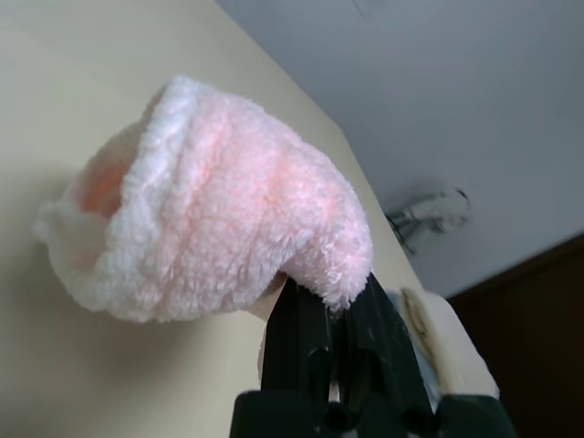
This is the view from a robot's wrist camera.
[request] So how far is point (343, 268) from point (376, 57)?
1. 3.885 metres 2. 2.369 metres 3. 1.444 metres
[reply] 3
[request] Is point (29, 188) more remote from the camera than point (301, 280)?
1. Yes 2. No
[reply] 1
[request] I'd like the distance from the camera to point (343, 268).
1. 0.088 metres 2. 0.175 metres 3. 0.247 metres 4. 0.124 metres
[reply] 1
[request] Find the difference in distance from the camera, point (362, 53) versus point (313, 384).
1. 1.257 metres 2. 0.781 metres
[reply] 1
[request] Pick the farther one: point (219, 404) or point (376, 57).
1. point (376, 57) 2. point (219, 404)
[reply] 1
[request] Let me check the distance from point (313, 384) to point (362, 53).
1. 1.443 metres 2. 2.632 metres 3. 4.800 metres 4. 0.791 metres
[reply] 1
